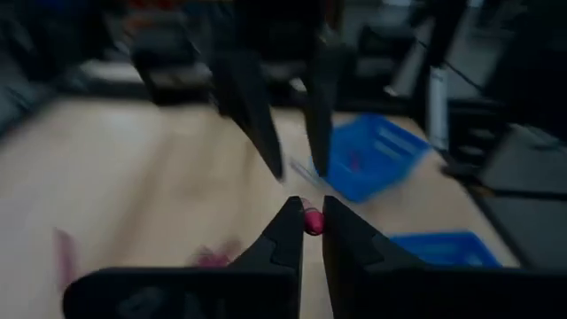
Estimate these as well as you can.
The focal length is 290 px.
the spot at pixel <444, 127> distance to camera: 0.531 m
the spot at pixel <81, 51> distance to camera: 2.313 m
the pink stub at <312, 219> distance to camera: 0.096 m
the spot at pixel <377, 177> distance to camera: 0.369 m
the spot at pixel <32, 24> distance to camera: 2.180 m
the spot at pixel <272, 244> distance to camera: 0.068 m
